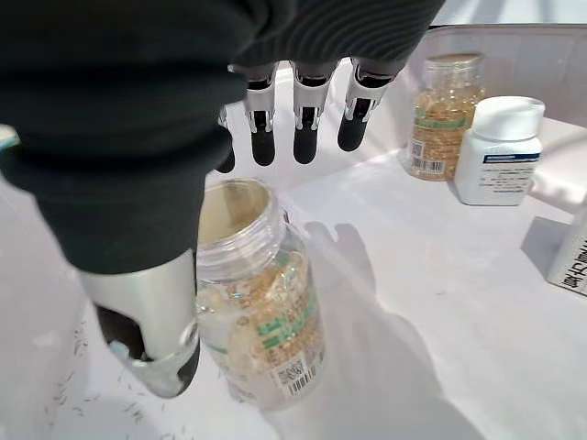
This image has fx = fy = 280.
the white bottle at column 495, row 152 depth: 187 mm
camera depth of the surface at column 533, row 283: 155 mm
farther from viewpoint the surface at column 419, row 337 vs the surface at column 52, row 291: the surface at column 52, row 291
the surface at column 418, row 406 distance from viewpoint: 124 mm
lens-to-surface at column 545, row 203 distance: 195 mm
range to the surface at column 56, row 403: 156 mm
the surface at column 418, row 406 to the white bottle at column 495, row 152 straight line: 164 mm
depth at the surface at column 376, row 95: 113 mm
